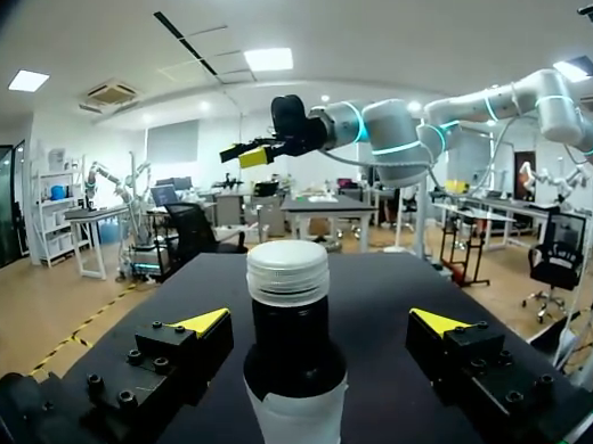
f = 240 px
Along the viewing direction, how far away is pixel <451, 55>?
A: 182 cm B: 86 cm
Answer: A
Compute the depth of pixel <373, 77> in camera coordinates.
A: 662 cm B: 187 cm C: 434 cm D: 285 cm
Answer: D
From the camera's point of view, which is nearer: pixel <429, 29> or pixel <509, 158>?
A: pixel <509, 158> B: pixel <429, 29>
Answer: B
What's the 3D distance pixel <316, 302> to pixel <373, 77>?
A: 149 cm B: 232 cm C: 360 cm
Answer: C
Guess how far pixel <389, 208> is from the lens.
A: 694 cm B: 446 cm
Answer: B
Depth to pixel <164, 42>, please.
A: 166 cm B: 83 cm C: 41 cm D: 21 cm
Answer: A
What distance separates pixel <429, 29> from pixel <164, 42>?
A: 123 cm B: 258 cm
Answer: B
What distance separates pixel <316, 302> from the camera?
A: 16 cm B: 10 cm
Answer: B
